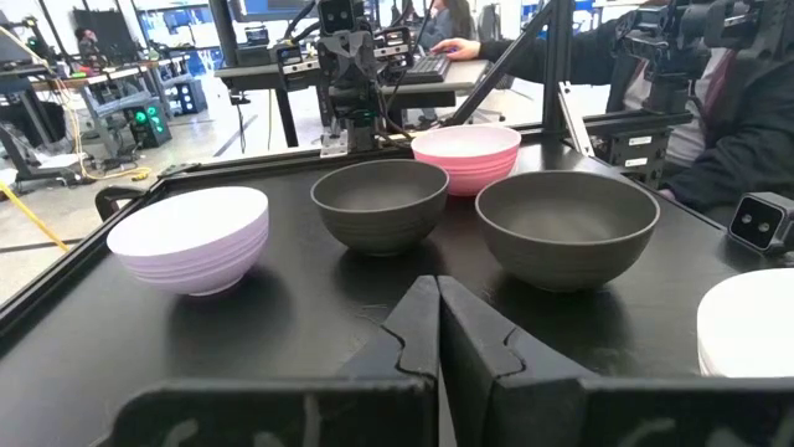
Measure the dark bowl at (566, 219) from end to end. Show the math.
Actual size ≈ 12.5 cm
Endpoints: (483, 231), (651, 231)
Apparent size = 651 - 483 = 168 px
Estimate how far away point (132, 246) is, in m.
0.385
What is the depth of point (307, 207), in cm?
58.2
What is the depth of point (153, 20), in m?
4.434
